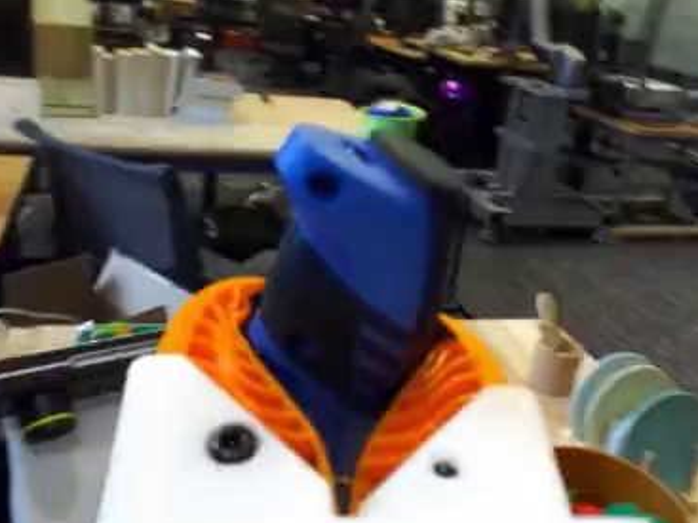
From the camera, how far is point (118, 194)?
145.5 cm, roughly.
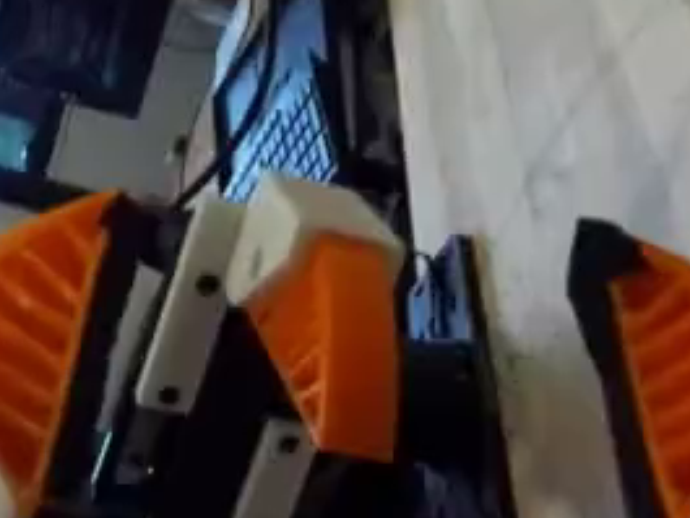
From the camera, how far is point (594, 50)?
48.0 cm, roughly.
